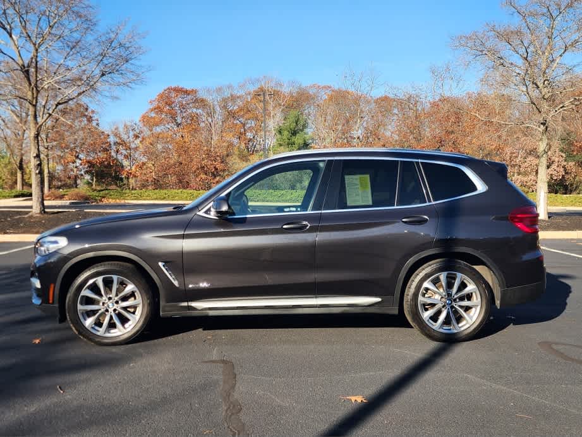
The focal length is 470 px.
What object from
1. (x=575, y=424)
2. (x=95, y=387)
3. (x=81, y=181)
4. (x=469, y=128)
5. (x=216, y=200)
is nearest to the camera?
(x=575, y=424)

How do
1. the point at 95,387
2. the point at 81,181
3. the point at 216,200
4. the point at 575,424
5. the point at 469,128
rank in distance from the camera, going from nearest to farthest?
the point at 575,424
the point at 95,387
the point at 216,200
the point at 469,128
the point at 81,181

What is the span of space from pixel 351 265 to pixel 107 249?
7.64 ft

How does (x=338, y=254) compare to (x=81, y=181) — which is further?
(x=81, y=181)

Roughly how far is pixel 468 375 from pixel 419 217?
152cm

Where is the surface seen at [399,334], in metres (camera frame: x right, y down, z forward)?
(1.15, 1.22, 4.98)

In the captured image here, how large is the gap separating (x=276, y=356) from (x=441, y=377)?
1436mm

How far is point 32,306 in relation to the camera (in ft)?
19.8

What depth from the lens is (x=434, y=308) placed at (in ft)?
15.4

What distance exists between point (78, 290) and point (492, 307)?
16.3ft

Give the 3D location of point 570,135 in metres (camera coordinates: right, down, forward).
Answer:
(17.79, -5.30, 30.03)

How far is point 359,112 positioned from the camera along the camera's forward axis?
36750 mm

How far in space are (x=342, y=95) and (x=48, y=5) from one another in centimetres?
2804

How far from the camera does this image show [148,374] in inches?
153

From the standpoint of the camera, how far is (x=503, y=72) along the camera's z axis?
17.0m

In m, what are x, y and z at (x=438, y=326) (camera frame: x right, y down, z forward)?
(1.46, 1.06, 4.66)

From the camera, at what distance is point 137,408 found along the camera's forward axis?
3.29 metres

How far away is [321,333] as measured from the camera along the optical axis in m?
5.02

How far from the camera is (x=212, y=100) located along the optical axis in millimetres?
52719

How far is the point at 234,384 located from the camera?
3711 millimetres

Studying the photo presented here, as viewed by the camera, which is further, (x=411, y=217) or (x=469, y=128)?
(x=469, y=128)

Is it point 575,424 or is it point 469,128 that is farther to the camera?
point 469,128

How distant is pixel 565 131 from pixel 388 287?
24.6m
